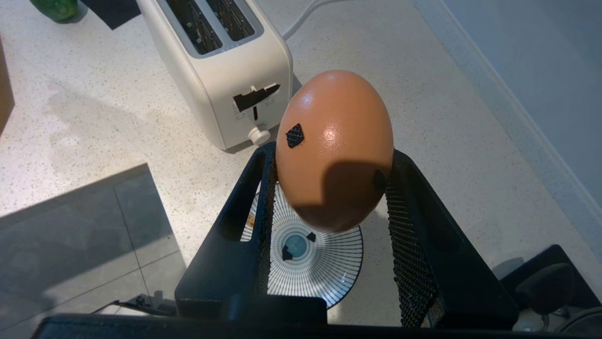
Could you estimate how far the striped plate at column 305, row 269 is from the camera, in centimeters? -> Around 42.0 centimeters.
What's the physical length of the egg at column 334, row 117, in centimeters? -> Somewhere around 5.8 centimeters.
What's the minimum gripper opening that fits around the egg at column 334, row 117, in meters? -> Something like 0.041 meters.
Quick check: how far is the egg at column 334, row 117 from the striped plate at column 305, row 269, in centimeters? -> Somewhere around 36.2 centimeters.
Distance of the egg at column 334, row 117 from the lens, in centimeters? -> Roughly 9.4 centimeters.
